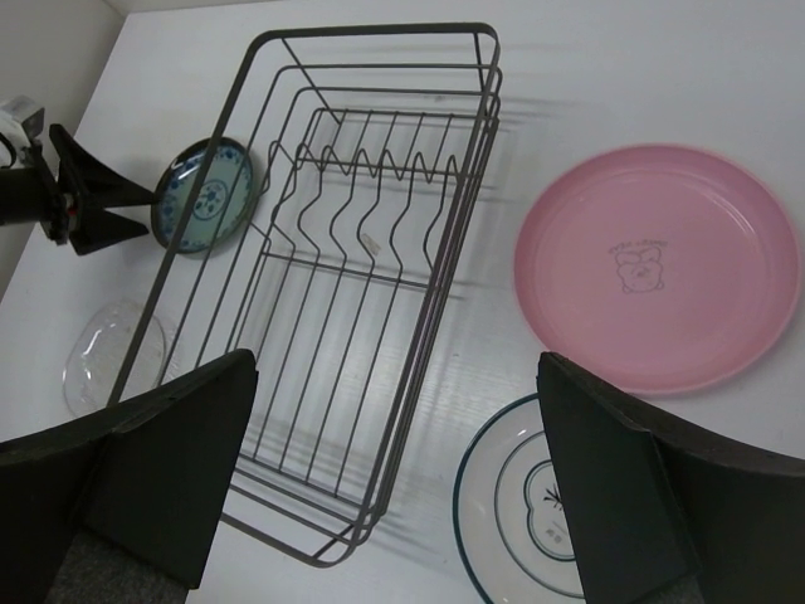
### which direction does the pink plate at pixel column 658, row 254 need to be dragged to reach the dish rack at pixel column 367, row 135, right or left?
left

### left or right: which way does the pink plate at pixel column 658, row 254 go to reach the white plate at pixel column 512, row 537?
left

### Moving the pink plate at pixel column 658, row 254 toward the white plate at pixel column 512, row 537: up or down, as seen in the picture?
down

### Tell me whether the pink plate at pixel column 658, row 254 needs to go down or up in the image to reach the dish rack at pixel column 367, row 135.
up

